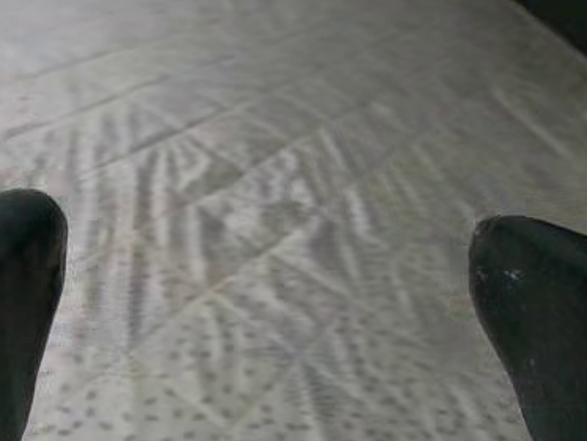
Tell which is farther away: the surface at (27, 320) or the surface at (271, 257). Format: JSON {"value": "surface at (271, 257)"}
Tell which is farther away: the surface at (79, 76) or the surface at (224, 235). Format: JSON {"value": "surface at (79, 76)"}
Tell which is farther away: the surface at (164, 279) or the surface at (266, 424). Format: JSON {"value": "surface at (164, 279)"}
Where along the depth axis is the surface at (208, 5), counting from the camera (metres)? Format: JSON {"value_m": 1.065}
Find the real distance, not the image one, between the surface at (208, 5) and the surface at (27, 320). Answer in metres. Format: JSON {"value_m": 1.058}
